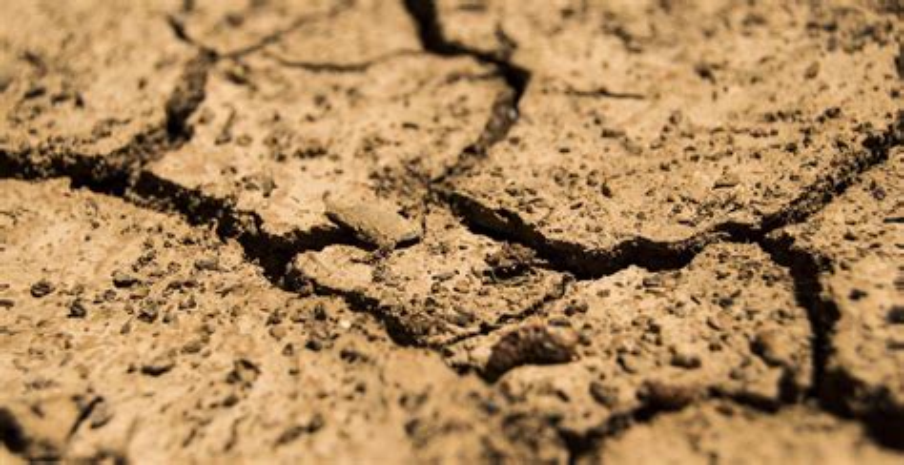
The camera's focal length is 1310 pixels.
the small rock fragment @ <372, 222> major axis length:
30 millimetres
